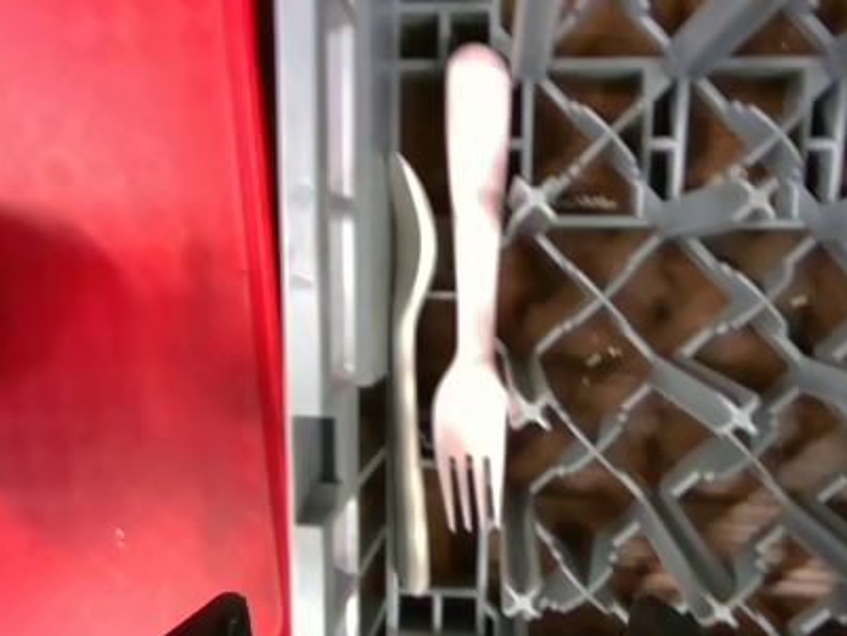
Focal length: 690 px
> The gripper tips — how far from the white fork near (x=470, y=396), in cm?
Around 13.4 centimeters.
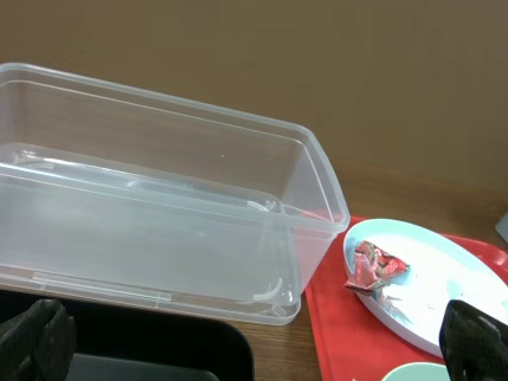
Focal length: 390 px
> The gripper tips — how far from the plate near (x=448, y=276), in cm?
Around 38.7 centimeters.
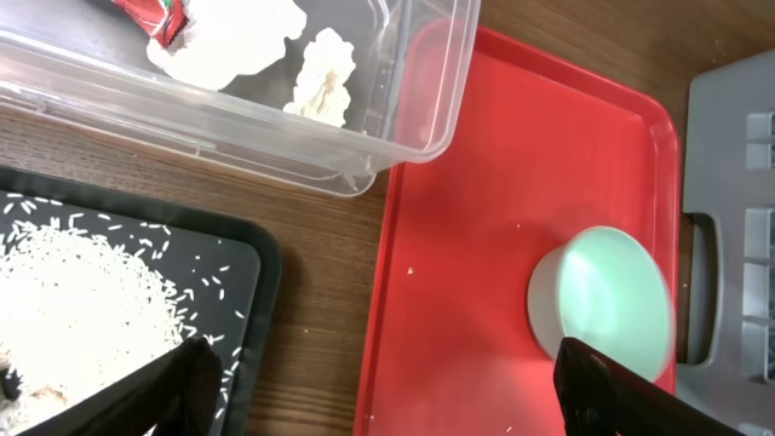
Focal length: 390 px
> The gripper tips — how far from the pale green bowl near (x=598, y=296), in cm?
Around 29.7 centimeters.
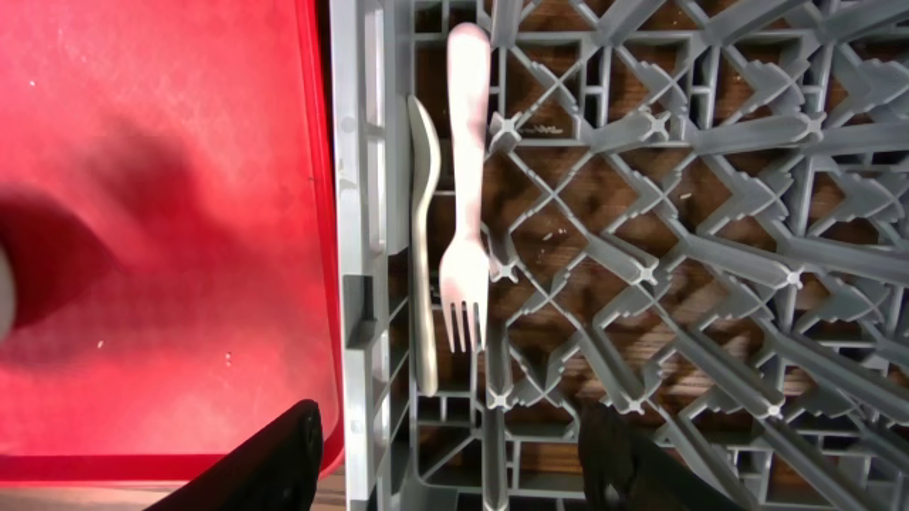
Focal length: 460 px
> The gripper tips — how far from the white fork, in cm?
Around 13.3 centimeters.
